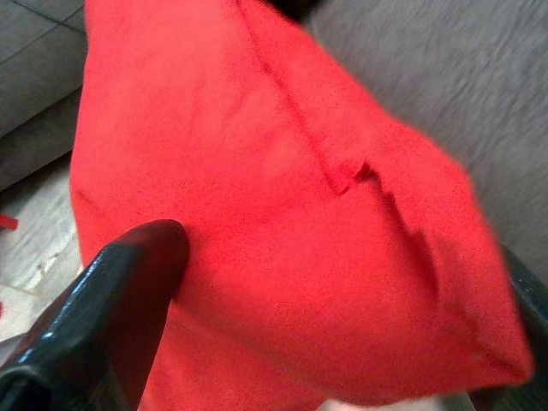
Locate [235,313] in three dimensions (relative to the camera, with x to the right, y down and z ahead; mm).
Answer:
(-10, 29, 90)

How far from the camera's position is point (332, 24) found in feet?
0.566

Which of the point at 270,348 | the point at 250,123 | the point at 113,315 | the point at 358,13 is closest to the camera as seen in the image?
the point at 113,315

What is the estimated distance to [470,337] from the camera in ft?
0.206

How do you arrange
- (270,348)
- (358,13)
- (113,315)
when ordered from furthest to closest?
1. (358,13)
2. (270,348)
3. (113,315)

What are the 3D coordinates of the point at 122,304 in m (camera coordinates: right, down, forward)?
(-0.028, 0.019, 0.064)

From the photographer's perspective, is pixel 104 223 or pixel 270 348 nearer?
pixel 270 348

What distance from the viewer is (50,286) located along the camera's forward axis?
77.1 cm

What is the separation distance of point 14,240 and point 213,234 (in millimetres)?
1025

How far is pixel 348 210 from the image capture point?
0.085 metres

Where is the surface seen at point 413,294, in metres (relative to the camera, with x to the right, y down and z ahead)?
(0.028, 0.019, 0.069)

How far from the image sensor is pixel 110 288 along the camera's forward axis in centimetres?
6.5

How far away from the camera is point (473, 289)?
0.062 meters

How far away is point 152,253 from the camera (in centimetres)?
7.8

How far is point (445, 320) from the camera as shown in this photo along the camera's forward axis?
6.5 centimetres

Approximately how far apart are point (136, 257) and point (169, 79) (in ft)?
0.284

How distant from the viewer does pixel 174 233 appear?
9.2 cm

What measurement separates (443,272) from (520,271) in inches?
0.50

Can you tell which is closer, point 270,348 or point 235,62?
point 270,348

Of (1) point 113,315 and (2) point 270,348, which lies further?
(2) point 270,348

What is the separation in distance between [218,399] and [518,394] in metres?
0.091

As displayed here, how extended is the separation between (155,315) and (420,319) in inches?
2.22

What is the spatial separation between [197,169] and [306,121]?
0.127 feet
